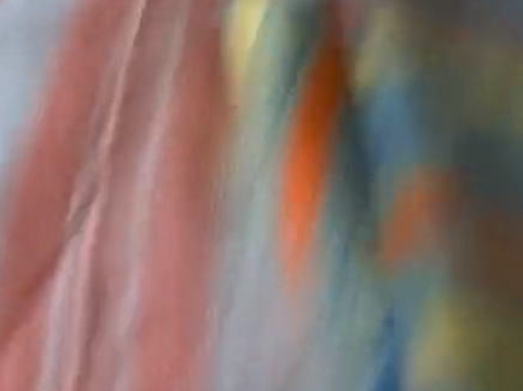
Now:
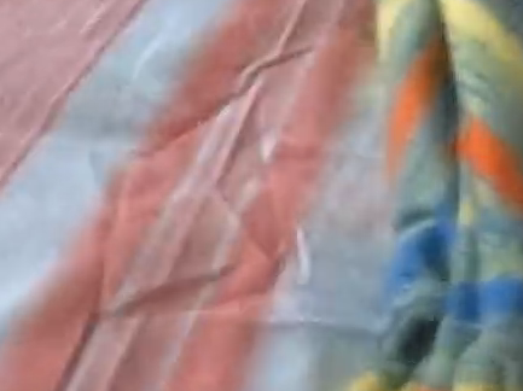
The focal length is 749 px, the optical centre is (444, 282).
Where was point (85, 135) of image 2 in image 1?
out of view
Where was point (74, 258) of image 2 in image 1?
out of view
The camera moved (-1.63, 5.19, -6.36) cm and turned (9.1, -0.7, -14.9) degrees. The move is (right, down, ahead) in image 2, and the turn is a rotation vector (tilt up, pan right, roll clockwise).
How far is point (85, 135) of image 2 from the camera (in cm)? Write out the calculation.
In image 1: out of view, so can't triangulate
Depth by eye ~ 19.1 cm
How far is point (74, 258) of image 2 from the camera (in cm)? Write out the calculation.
In image 1: out of view, so can't triangulate
Depth by eye ~ 16.7 cm
